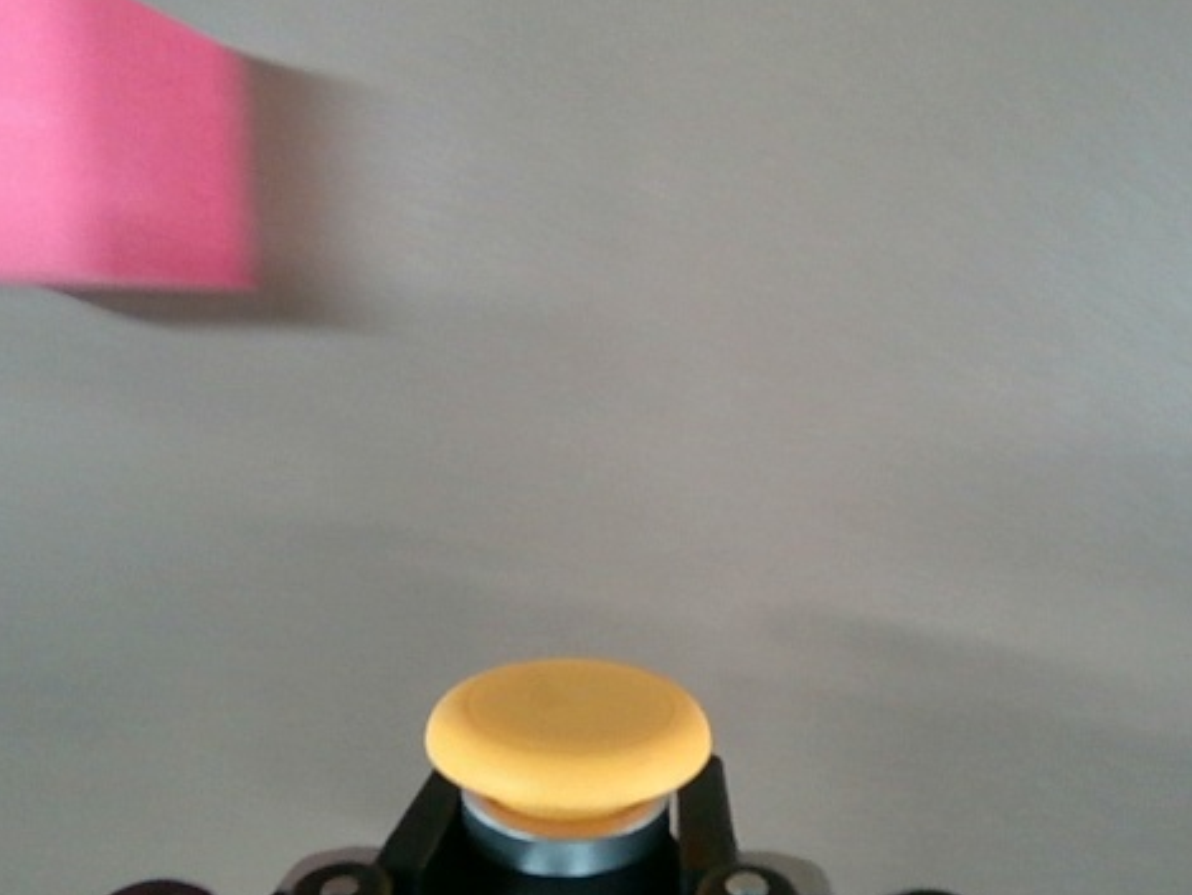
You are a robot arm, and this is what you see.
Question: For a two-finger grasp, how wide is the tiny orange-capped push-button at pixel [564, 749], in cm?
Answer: 3.7 cm.

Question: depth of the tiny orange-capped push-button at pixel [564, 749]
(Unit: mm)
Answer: 123 mm.

